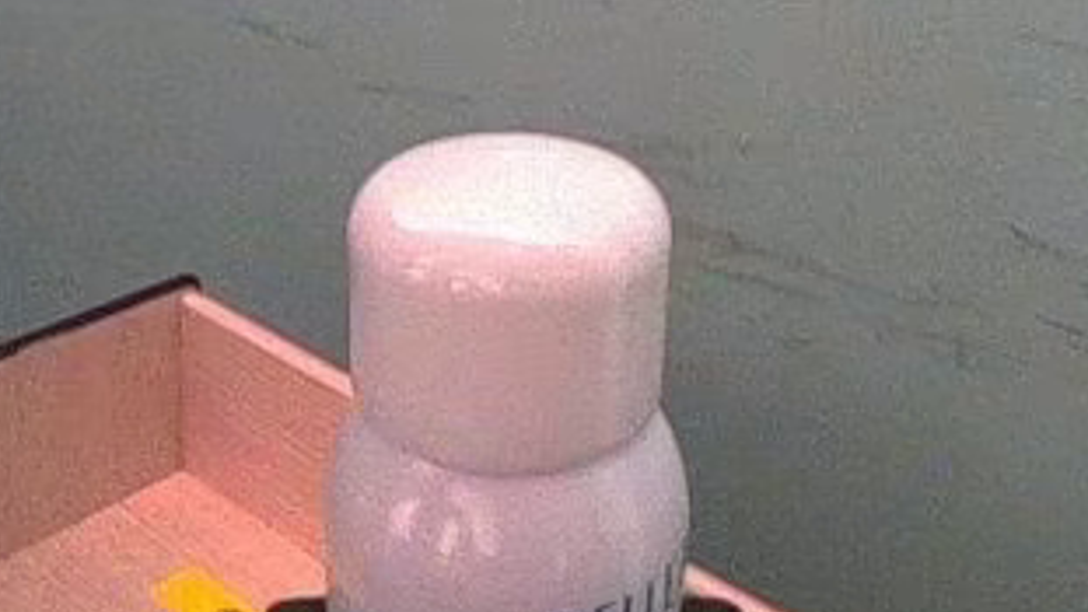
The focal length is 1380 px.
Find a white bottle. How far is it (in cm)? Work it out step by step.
Pixel: (505, 480)
Edge pixels: (330, 542), (683, 542)
Size in the image = 683 - 330 = 353 px
Real size ~ 3.6 cm
Distance from the camera = focal length * real size / size in the image = 1380 * 3.6 / 353 = 14.1 cm
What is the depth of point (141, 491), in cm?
36.1
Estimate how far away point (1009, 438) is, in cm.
30.5
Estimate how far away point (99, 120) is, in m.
0.487
